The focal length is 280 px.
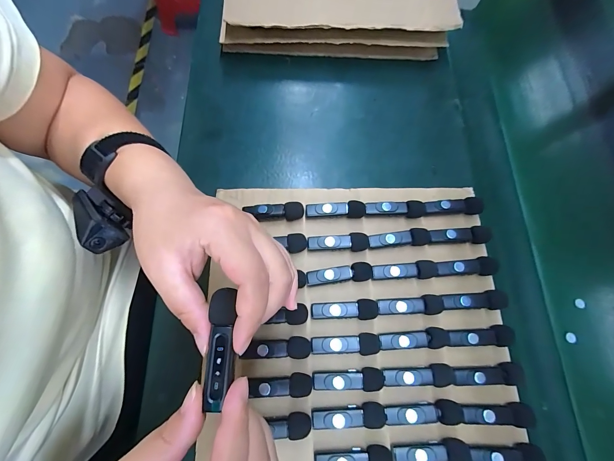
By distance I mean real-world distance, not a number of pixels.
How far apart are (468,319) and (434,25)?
13.59 inches

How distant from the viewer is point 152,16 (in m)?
1.28

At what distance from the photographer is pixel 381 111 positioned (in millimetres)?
364

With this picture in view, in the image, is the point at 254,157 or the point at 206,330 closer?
the point at 206,330

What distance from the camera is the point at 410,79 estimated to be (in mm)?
382

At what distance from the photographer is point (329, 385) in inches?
9.90

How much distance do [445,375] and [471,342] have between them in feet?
0.13

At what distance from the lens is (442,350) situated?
26.8 centimetres

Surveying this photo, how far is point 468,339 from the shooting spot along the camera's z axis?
268mm

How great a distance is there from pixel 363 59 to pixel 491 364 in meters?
0.40

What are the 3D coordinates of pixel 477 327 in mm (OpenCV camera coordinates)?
(167, 94, 275)

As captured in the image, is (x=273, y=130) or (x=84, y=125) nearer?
(x=84, y=125)

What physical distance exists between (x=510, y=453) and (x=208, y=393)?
0.875ft

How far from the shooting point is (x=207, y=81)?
1.213ft

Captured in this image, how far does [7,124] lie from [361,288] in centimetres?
35.7

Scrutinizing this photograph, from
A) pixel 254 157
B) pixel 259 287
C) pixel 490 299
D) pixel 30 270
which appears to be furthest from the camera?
pixel 254 157

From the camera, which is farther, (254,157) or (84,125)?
(254,157)

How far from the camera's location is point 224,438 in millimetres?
139

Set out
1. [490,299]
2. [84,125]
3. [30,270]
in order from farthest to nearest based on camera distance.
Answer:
[490,299]
[84,125]
[30,270]

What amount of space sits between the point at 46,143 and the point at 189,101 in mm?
161

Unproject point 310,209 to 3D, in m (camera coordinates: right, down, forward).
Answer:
(0.004, -0.022, 0.304)

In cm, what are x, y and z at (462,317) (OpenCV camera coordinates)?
(15.5, 8.6, 27.9)

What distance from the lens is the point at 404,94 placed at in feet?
1.23
